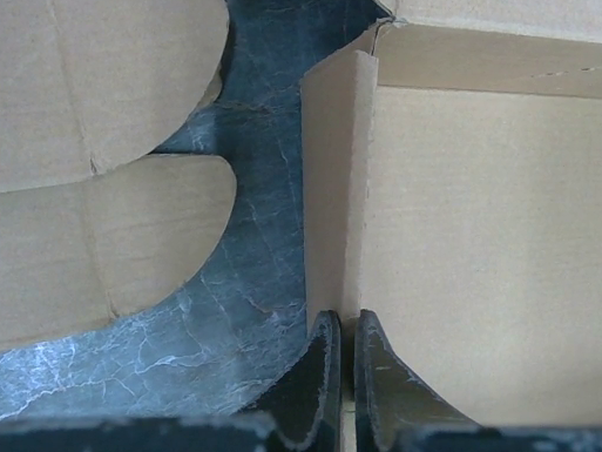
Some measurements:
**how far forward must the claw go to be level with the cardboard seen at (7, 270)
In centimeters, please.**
2 centimeters from the fingertips.

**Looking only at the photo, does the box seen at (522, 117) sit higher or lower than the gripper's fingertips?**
In the photo, the box seen at (522, 117) appears higher than the gripper's fingertips.

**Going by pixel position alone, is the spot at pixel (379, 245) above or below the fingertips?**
The spot at pixel (379, 245) appears above the fingertips in the image.

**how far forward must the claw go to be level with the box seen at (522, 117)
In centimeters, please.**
10 centimeters from the fingertips.

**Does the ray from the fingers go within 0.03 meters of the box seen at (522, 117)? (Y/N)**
N

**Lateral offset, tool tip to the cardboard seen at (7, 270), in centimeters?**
Roughly 11 centimeters left for the cardboard seen at (7, 270).

